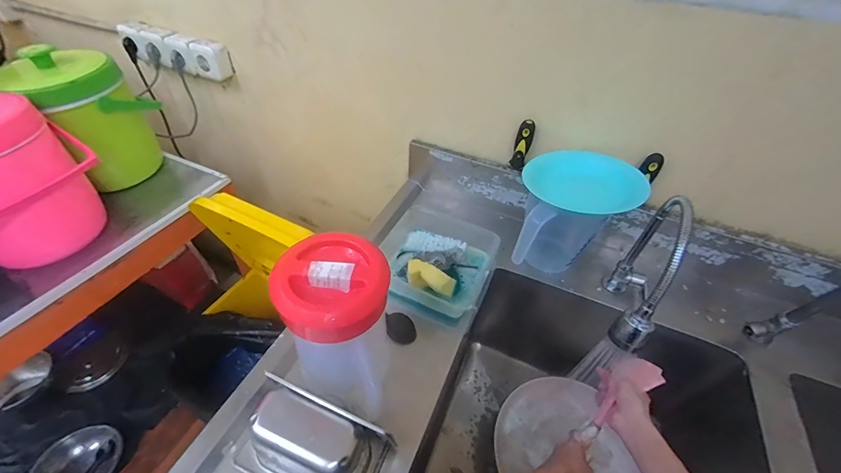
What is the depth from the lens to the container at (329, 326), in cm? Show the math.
Opposite edges: (345, 233), (345, 409)
Real span across the view ≈ 23.1 cm
Span in pixels = 409 - 233 = 176 px
Focal length ≈ 370 px
Depth = focal length · real span / span in pixels = 370 · 23.1 / 176 = 48.6 cm
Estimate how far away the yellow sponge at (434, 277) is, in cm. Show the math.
Opposite edges: (407, 269), (455, 287)
Real span across the view ≈ 8.6 cm
Span in pixels = √((455 - 407)² + (287 - 269)²) = 51 px
Depth = focal length · real span / span in pixels = 370 · 8.6 / 51 = 62.4 cm
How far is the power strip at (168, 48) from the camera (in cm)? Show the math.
Opposite edges: (120, 37), (233, 66)
Real span across the view ≈ 30.3 cm
Span in pixels = √((233 - 120)² + (66 - 37)²) = 117 px
Depth = focal length · real span / span in pixels = 370 · 30.3 / 117 = 95.8 cm
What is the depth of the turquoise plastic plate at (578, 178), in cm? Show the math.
Opposite edges: (521, 173), (651, 192)
Real span across the view ≈ 22.3 cm
Span in pixels = √((651 - 521)² + (192 - 173)²) = 131 px
Depth = focal length · real span / span in pixels = 370 · 22.3 / 131 = 63.0 cm
